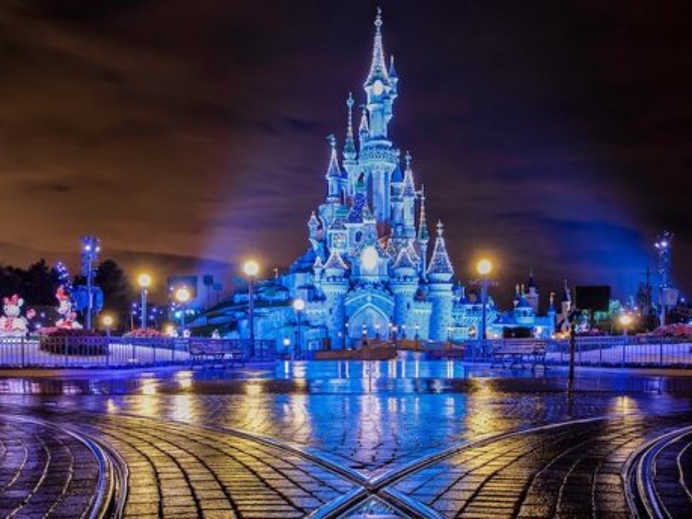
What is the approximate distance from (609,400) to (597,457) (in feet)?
24.9

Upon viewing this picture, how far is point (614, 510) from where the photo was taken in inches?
271

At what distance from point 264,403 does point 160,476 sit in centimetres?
777

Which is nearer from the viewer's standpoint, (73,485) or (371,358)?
(73,485)

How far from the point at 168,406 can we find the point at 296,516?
954 cm

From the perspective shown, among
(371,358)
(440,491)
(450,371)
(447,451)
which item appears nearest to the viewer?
(440,491)

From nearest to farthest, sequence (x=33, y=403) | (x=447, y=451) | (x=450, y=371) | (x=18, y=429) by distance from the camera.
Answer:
1. (x=447, y=451)
2. (x=18, y=429)
3. (x=33, y=403)
4. (x=450, y=371)

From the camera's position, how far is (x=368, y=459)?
941 centimetres

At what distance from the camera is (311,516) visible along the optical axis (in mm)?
6671

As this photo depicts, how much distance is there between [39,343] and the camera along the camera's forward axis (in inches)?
1189

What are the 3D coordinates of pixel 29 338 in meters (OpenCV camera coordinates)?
(-12.00, 3.01, 32.92)

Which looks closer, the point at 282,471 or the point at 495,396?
the point at 282,471

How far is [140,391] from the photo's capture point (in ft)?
65.1

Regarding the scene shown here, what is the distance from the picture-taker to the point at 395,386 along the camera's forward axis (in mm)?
20638

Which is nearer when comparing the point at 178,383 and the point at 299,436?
the point at 299,436

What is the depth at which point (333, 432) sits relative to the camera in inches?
463

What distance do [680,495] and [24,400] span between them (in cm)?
1380

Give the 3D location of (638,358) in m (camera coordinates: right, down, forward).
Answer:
(10.71, 3.62, 30.73)

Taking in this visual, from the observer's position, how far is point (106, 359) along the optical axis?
95.7ft

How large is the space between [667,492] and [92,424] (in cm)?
860

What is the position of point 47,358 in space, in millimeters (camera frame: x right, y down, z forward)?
(-10012, 3319, 29109)

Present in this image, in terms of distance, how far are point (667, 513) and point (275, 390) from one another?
45.9 feet

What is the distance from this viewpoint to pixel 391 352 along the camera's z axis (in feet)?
163
